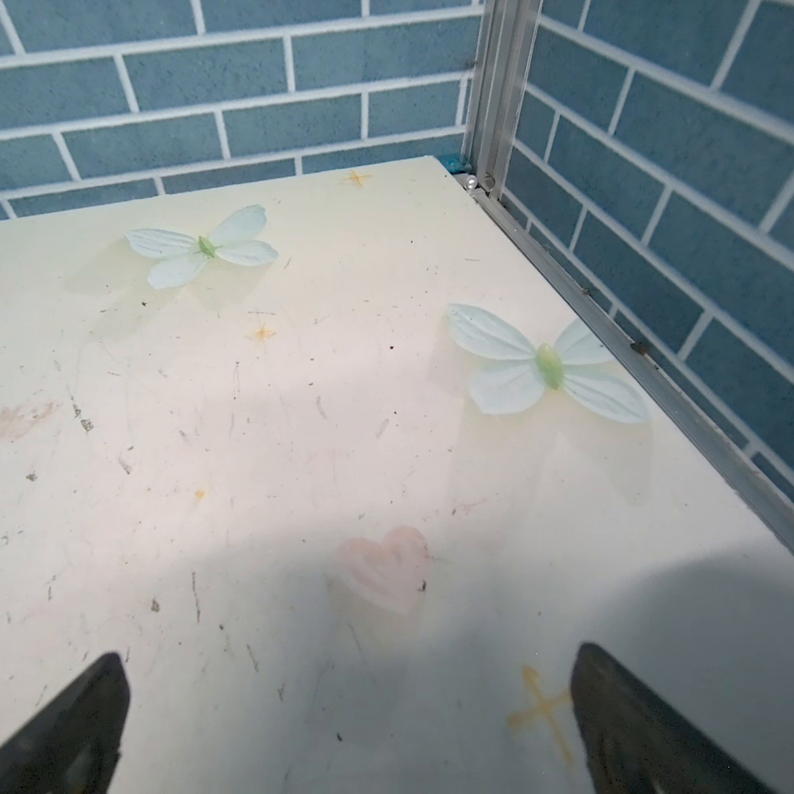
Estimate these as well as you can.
Input: whats the distance to the drawing near [527, 370] from the gripper fingers
Output: 19.2 centimetres.
